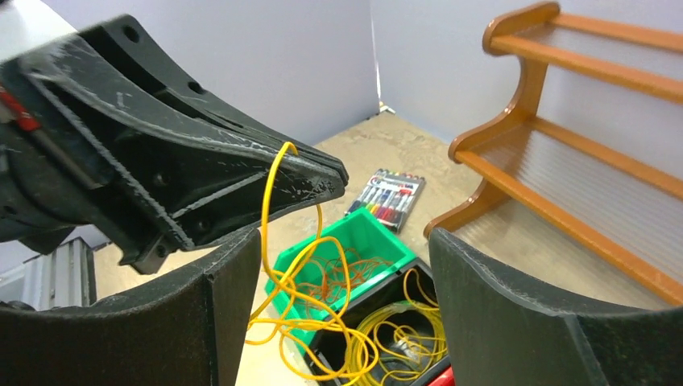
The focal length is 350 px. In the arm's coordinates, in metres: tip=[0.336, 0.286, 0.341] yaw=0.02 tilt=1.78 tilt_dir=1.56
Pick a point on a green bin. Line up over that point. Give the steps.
Green bin: pixel (386, 236)
Where the gripper would land: below the image
Error right in the image ≈ 0.018 m
Error up in the image ≈ 0.228 m
Image right, in the arm's axes = (cos(yaw), sin(yaw)) = (cos(0.02), sin(0.02)) = (1.000, 0.020)
Image up, in the arm's axes = (-sin(yaw), cos(yaw)) = (-0.020, 1.000)
Move = error right × image right + error up × image up = 0.018 × (1.000, 0.020) + 0.228 × (-0.020, 1.000) = (0.013, 0.228) m
New position = tip + move = (0.336, 0.286) + (0.013, 0.228) = (0.349, 0.514) m
Distance to move = √(0.013² + 0.228²) = 0.228 m
Lined up before the move (within 0.02 m)? 0.228 ≥ 0.02, so no
